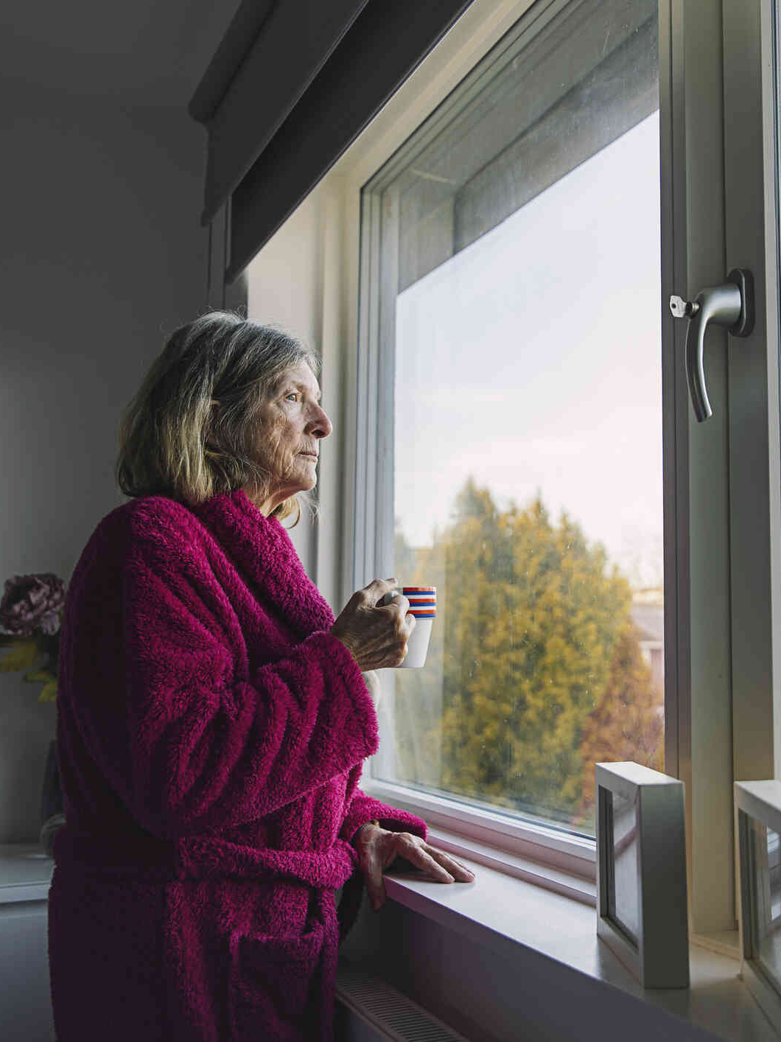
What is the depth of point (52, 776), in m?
2.078
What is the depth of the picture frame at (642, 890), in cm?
86.4
